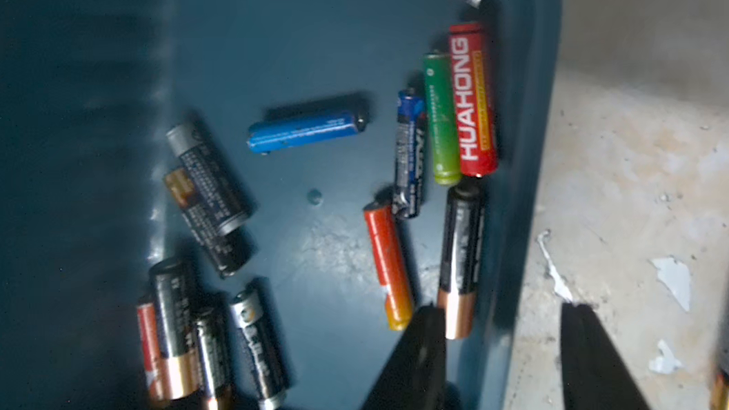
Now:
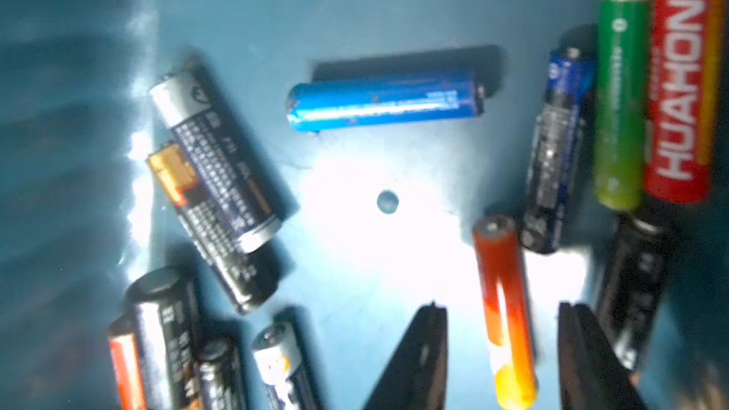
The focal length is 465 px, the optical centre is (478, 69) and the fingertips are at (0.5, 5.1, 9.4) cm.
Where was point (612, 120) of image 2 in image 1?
[434, 128]
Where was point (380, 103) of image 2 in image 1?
[301, 130]
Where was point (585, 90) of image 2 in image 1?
[417, 111]
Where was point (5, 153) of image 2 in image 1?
[74, 178]
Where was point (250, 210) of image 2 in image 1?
[227, 206]
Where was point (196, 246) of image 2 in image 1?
[193, 234]
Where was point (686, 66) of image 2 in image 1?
[465, 92]
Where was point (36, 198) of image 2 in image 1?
[92, 207]
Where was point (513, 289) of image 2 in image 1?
[391, 244]
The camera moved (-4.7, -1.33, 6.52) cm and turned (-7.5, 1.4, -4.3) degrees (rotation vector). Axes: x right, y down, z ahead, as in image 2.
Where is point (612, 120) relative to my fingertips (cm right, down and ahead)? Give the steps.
In image 1: (434, 128)
Lens distortion: small
With the camera's turn undone = (434, 128) rotated by (7.5, -1.4, 4.3) degrees = (421, 63)
Parallax in x = 421 - 612 = -191 px
Pixels from centre = 421 - 478 = -57 px
Depth = (focal length * move right - pixels from centre * move ahead) / parallax = (465 * (-4.7) - (-57) * 6.52) / (-191) = (-2185.5 - (-371.64)) / (-191) = -1813.86 / (-191) = 9.5 cm
Right of the camera = (x - centre x) * depth / focal length = (612 - 478) * 9.5 / 465 = 2.7 cm
Down from the camera = (y - centre y) * depth / focal length = (120 - 69) * 9.5 / 465 = 1.0 cm
Offset = (right, down, depth) - fingertips = (2.7, 1.0, 9.5) - (0.5, 5.1, 9.4) = (2.2, -4.1, 0.1) cm
Would the fingertips close on that exact spot? no
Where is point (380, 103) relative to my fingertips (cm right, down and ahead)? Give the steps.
In image 1: (301, 130)
Lens distortion: small
With the camera's turn undone = (301, 130) rotated by (7.5, -1.4, 4.3) degrees = (287, 55)
Parallax in x = 287 - 380 = -93 px
Pixels from centre = 287 - 478 = -191 px
Depth = (focal length * move right - pixels from centre * move ahead) / parallax = (465 * (-4.7) - (-191) * 6.52) / (-93) = (-2185.5 - (-1245.32)) / (-93) = -940.18 / (-93) = 10.1 cm
Right of the camera = (x - centre x) * depth / focal length = (380 - 478) * 10.1 / 465 = -2.1 cm
Down from the camera = (y - centre y) * depth / focal length = (103 - 69) * 10.1 / 465 = 0.7 cm
Offset = (right, down, depth) - fingertips = (-2.1, 0.7, 10.1) - (0.5, 5.1, 9.4) = (-2.6, -4.4, 0.7) cm
Would the fingertips close on that exact spot? no
